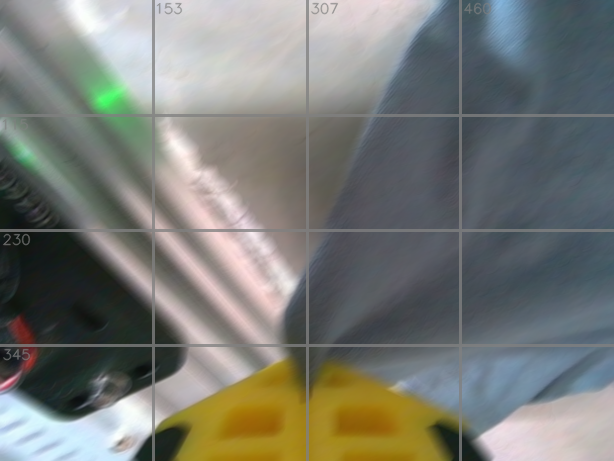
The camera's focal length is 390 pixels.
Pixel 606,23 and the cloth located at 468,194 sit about 6.1 cm from each other.
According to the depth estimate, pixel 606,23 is 11.3 cm from the camera.
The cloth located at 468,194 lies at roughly 13.4 cm from the camera.
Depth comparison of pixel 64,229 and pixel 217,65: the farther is pixel 64,229.
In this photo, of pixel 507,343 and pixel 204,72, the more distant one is pixel 507,343.
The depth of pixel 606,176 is 13.9 cm.
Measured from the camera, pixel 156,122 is 11.9 cm away.
